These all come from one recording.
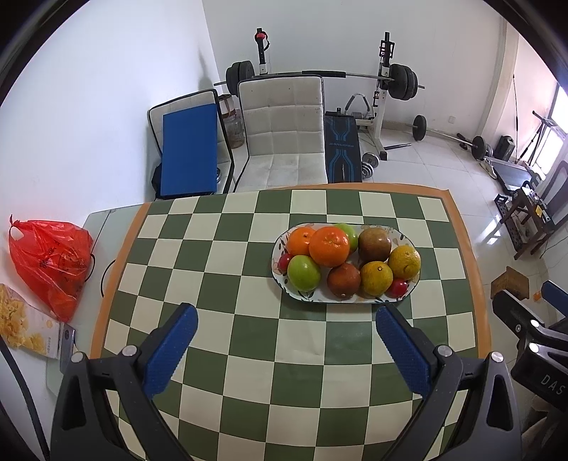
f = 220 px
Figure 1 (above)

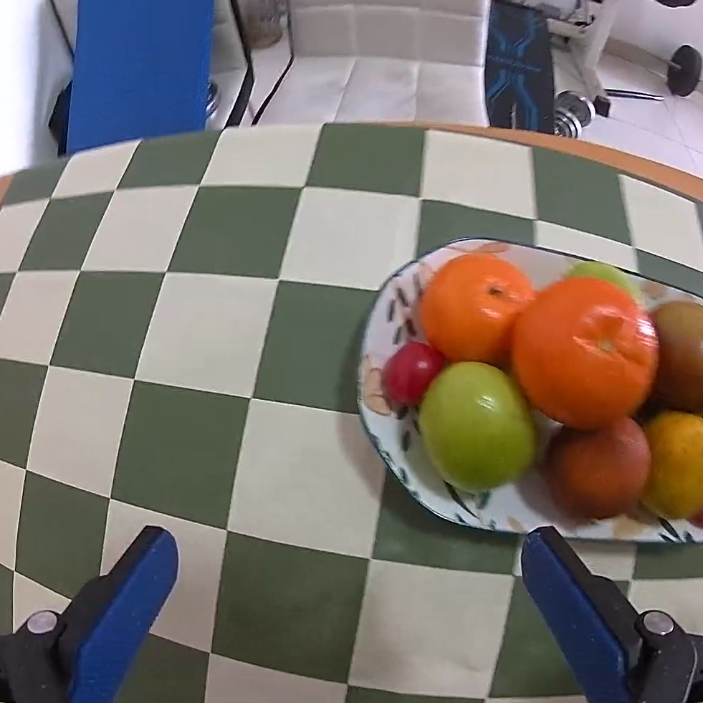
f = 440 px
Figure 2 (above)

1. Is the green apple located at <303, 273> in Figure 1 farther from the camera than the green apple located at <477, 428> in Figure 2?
Yes.
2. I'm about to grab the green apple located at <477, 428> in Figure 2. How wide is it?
47 mm.
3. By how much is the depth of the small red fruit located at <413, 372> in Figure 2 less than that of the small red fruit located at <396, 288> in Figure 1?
117 mm.
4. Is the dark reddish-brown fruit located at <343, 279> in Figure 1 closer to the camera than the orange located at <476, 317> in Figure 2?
No.
